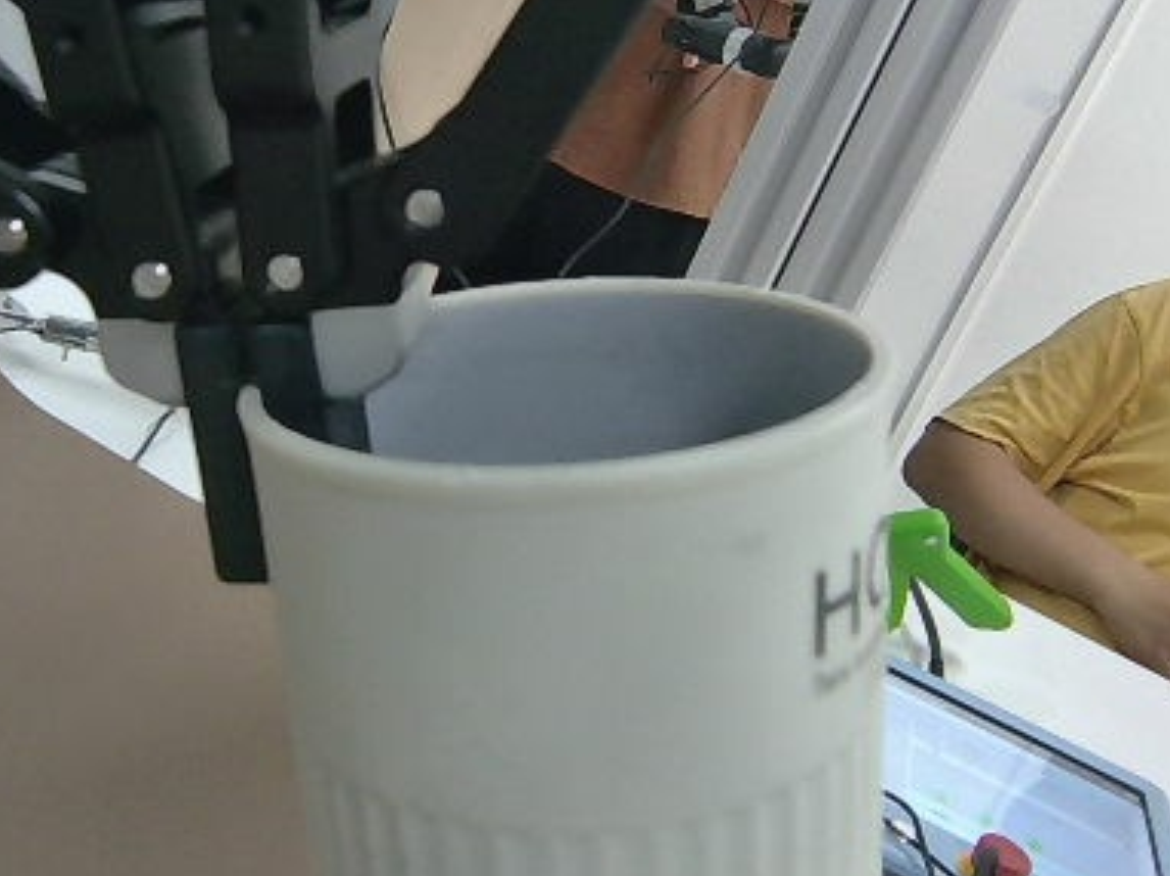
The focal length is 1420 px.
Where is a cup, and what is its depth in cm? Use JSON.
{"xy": [580, 614], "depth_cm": 13.9}
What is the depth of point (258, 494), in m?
0.167
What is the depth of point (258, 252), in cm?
17.1
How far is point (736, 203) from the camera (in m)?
0.516
